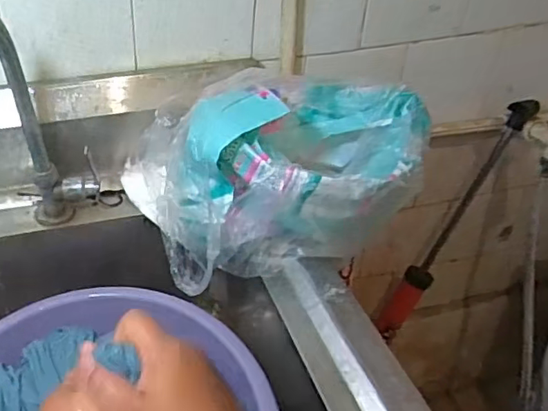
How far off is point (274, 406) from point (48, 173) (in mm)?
334

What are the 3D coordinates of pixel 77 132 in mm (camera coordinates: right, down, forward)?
(-242, -90, 625)

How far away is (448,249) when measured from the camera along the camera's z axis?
1.13m

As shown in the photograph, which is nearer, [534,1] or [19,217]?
[19,217]

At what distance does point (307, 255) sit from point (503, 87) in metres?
0.48

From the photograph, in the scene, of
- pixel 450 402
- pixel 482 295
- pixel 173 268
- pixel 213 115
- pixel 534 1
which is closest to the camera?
pixel 213 115

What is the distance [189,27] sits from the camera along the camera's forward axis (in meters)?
0.64

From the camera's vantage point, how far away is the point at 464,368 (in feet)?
4.55

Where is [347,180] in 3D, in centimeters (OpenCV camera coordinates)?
(6.5, -2.5, 52.9)

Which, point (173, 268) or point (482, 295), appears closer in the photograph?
point (173, 268)

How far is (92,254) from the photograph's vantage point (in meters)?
0.63

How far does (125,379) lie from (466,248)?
905 mm

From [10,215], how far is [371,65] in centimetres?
54.0

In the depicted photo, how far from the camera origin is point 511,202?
108.4 cm

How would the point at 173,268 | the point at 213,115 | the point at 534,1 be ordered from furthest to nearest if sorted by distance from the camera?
the point at 534,1 → the point at 173,268 → the point at 213,115

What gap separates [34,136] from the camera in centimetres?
52.8

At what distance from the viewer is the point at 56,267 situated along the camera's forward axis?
0.62 metres

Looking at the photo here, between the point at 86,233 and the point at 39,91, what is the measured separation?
0.18 meters

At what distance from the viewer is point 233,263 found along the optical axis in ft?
1.98

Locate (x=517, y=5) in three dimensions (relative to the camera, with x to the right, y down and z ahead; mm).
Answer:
(333, -284, 817)

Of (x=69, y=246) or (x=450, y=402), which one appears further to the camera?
(x=450, y=402)

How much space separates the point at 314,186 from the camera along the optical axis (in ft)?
1.71

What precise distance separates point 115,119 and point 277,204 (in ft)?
0.79
